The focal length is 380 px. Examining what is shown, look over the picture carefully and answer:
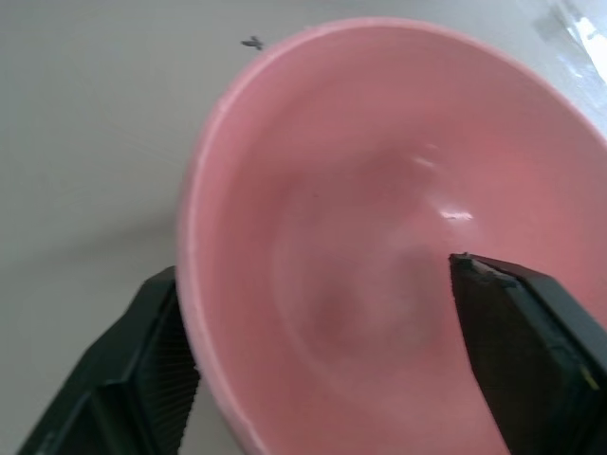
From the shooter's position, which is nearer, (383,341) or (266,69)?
(266,69)

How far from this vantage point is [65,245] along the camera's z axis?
0.11 meters

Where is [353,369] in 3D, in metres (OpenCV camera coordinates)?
(0.016, 0.041, 0.107)

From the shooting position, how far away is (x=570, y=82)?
0.20m

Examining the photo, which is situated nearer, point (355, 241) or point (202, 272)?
point (202, 272)

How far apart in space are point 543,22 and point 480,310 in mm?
212

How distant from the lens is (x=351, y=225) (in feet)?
0.41

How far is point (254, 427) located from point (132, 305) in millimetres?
30

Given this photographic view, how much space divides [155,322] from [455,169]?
105mm

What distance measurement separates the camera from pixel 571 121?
104 millimetres

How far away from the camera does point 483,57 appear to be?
97mm

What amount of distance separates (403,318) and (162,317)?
77 mm

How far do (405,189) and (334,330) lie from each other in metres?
0.05

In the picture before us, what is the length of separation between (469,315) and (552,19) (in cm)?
21.6

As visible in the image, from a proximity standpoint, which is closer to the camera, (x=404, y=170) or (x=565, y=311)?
(x=565, y=311)

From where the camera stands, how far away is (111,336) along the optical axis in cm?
6.2

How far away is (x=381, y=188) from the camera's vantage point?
0.411 feet

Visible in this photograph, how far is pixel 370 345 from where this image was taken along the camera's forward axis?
11.1 cm

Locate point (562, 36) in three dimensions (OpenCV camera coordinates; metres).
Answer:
(0.153, -0.110, 0.214)

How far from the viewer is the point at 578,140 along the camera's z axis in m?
0.10

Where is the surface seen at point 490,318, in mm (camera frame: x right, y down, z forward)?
(41, 19, 79)
